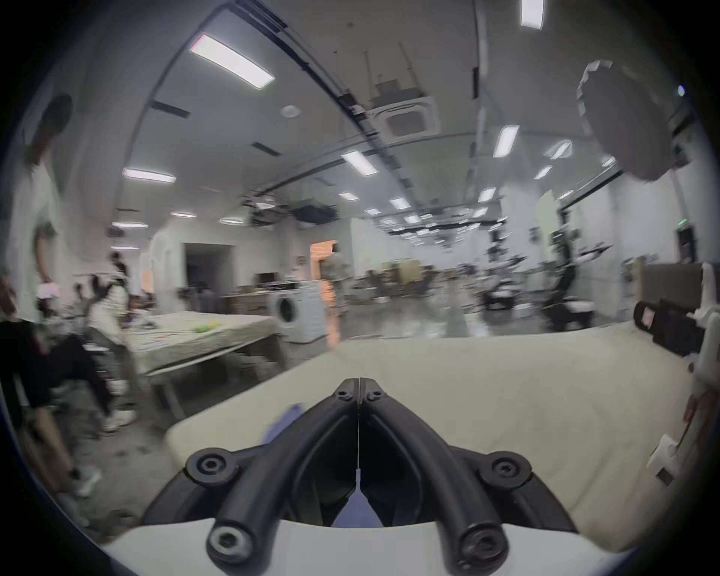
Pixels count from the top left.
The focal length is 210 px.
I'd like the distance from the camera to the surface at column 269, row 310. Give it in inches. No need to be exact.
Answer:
118 inches
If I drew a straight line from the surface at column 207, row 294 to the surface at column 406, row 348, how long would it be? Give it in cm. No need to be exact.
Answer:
656 centimetres
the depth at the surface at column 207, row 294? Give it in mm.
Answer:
5402 millimetres
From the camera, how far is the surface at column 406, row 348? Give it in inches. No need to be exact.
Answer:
40 inches
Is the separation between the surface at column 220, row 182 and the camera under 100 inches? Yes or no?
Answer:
No
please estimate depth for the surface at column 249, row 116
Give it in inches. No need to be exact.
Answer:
142 inches
